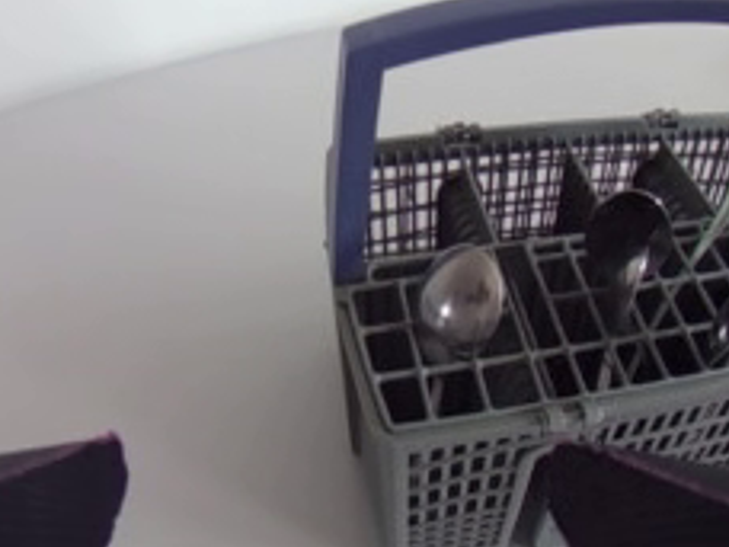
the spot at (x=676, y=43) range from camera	24.5in.
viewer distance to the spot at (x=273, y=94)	22.3in.
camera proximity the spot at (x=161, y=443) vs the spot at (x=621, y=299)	The spot at (x=621, y=299).
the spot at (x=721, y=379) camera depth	8.6in.
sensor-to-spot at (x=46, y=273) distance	17.0in.
